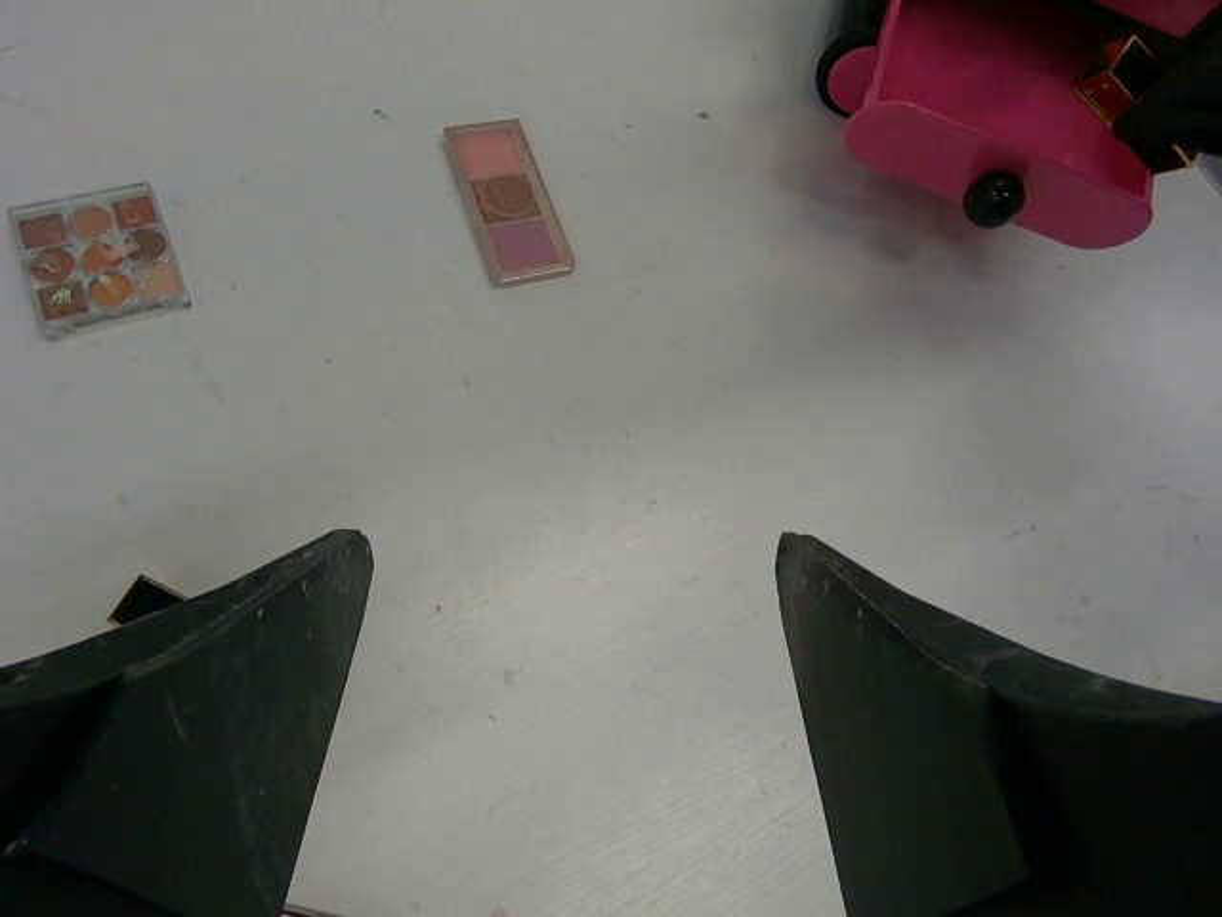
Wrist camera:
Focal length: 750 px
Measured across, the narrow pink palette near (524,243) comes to forty-seven millimetres.
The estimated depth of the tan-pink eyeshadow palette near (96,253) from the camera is three hundred sixty-eight millimetres.
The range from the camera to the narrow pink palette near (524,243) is four hundred twenty millimetres.
